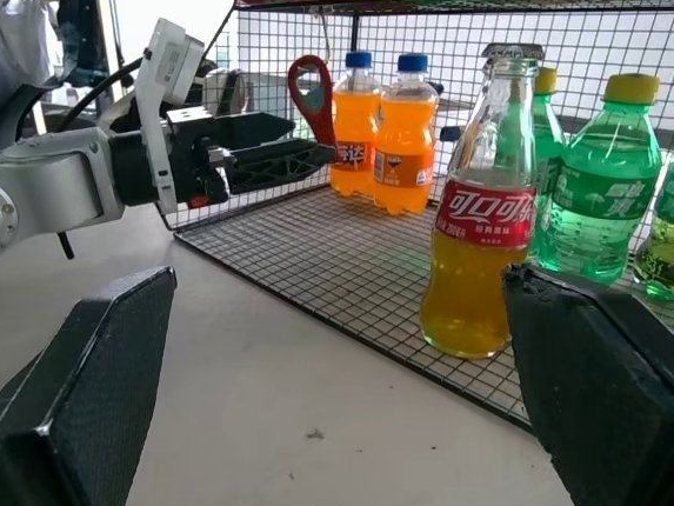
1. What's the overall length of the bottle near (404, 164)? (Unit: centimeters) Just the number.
15.7
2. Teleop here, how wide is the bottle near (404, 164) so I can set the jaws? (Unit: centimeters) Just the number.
5.2
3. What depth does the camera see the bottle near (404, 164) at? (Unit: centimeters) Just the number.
46.4
